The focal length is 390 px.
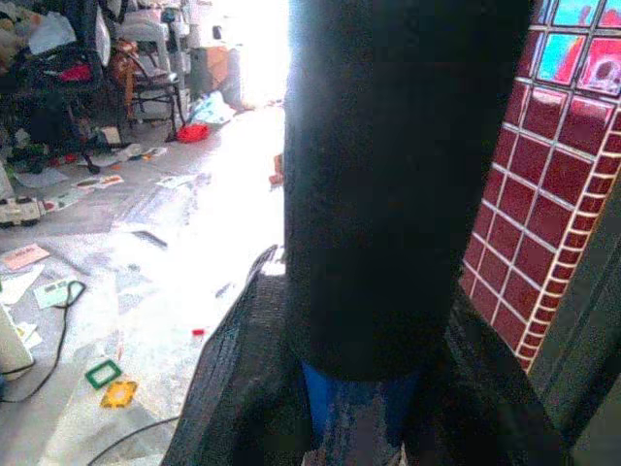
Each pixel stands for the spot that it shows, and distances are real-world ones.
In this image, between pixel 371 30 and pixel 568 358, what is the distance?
19.23 inches

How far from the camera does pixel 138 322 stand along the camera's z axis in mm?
1188

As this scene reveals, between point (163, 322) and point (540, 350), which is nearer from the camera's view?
point (540, 350)

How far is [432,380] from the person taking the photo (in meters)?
0.062

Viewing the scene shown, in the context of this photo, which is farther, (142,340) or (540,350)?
(142,340)

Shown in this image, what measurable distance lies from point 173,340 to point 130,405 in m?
0.209

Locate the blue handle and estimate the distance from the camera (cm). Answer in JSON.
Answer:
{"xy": [347, 412], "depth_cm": 6.1}

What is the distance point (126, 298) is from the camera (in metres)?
1.282

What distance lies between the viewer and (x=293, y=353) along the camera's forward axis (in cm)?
6.1

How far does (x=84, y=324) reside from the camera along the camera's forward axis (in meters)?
1.178

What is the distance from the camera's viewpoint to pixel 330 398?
0.199 ft

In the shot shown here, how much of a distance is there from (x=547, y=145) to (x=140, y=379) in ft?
3.397

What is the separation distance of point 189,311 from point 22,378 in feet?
1.446

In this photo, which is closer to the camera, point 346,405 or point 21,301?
point 346,405

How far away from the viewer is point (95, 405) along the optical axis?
95.6 cm

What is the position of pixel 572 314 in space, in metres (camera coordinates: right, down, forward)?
(0.265, 0.085, 0.398)

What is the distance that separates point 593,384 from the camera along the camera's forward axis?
44.1cm

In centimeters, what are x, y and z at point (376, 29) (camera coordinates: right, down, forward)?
(0.9, -2.8, 5.5)
